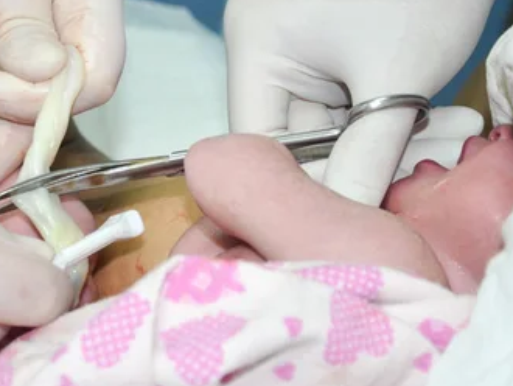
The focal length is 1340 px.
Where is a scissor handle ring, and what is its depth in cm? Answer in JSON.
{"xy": [392, 105], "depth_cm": 46.6}
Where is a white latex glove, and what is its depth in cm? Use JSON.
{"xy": [378, 13], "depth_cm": 49.3}
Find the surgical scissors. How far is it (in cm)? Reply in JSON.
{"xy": [176, 159], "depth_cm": 45.7}
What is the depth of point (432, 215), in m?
0.451
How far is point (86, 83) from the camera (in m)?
0.476
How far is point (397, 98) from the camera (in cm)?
46.7
